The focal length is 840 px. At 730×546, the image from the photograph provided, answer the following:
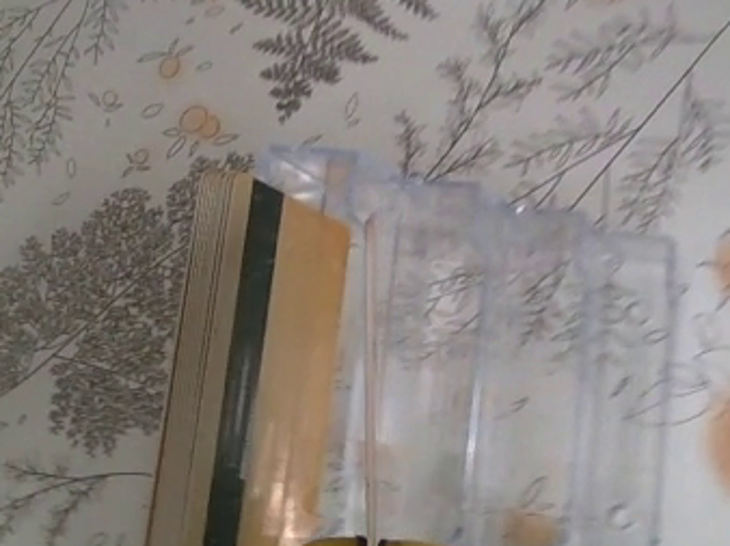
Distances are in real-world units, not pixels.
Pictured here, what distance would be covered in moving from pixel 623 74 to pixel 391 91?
0.252 feet

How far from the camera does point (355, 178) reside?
290mm

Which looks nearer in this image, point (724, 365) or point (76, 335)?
point (724, 365)

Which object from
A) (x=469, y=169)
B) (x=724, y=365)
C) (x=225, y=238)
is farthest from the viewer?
(x=469, y=169)

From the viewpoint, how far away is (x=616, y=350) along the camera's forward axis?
0.853 feet

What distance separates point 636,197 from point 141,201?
6.84 inches

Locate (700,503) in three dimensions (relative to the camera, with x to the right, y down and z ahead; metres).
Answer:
(0.099, 0.068, 0.247)

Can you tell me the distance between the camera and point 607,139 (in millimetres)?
272

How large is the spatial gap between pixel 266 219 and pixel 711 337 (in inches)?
5.90

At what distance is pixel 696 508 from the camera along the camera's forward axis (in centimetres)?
24.7

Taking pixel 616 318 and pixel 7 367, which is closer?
pixel 616 318

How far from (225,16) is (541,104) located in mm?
123

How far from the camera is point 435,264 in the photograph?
0.279 metres

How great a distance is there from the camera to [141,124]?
316mm

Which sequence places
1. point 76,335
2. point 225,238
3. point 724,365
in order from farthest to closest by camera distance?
point 76,335, point 724,365, point 225,238

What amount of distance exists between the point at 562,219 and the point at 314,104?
9.6cm

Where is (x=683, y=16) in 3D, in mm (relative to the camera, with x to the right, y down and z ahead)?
(103, -83, 272)

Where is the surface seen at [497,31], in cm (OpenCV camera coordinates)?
(4.5, -8.2, 28.7)

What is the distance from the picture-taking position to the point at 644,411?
25.5 centimetres

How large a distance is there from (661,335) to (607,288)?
0.022 metres

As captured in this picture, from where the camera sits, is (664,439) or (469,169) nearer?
(664,439)

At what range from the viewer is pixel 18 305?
31.6cm

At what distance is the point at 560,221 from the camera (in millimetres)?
271
